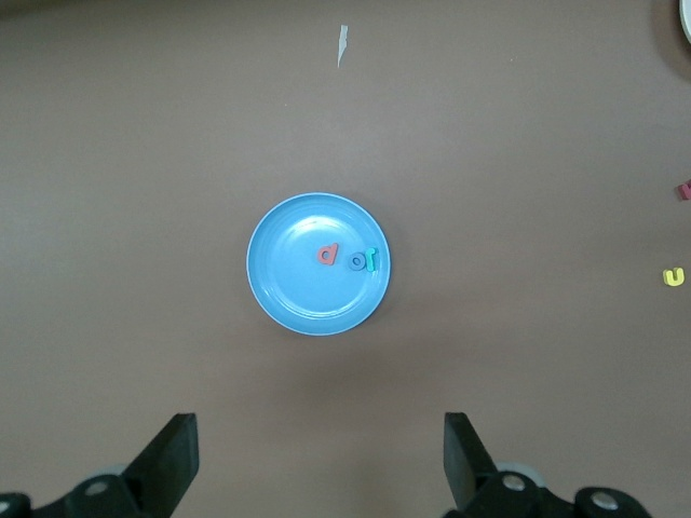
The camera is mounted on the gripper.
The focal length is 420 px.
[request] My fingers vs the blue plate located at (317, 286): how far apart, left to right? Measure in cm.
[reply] 3.4 centimeters to the left.
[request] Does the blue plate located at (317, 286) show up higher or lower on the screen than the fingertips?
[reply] Higher.
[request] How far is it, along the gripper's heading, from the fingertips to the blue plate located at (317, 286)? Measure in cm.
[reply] 42.7 centimeters.
